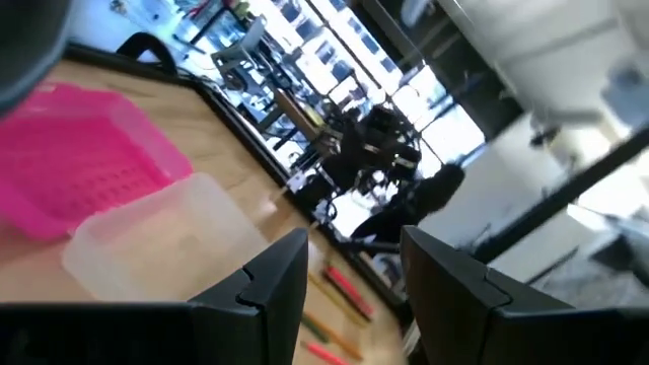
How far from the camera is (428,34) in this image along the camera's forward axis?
3.614m

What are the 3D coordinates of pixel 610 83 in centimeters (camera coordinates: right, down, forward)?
(190.6, -68.5, 218.0)

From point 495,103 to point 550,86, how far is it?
21.82 inches

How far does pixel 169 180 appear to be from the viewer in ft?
1.361

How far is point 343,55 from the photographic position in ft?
12.094

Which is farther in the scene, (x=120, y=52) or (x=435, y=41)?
(x=435, y=41)

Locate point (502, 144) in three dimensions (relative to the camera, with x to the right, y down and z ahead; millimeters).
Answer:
(1926, -453, 3584)

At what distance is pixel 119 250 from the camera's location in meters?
0.280

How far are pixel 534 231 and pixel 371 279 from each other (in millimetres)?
378

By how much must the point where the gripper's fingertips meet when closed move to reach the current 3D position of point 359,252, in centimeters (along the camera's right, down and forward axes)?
(6.8, 14.2, 67.6)

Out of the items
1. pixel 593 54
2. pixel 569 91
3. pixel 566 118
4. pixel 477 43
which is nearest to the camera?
pixel 593 54

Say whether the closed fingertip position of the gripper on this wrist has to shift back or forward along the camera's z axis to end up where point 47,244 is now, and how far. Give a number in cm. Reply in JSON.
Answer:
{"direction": "forward", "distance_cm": 12.9}

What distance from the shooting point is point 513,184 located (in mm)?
3574

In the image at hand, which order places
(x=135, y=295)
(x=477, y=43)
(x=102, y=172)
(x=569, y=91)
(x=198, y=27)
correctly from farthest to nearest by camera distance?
(x=198, y=27) → (x=477, y=43) → (x=569, y=91) → (x=102, y=172) → (x=135, y=295)

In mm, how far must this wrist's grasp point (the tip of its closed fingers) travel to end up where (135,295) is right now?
236

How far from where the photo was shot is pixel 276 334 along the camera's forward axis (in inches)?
2.60

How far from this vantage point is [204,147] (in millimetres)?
572

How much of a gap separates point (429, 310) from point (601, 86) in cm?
347.4

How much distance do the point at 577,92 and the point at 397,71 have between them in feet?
5.544

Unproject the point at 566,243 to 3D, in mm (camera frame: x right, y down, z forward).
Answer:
(2425, 589, 3292)

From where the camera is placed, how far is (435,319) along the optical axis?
7.9 centimetres

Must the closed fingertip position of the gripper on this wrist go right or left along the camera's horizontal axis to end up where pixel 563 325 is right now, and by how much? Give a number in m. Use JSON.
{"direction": "right", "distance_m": 0.020}

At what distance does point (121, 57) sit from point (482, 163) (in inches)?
145.94

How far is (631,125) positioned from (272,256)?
3072mm

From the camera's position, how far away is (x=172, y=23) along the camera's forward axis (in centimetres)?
383.7

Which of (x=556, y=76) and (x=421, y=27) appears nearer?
(x=556, y=76)
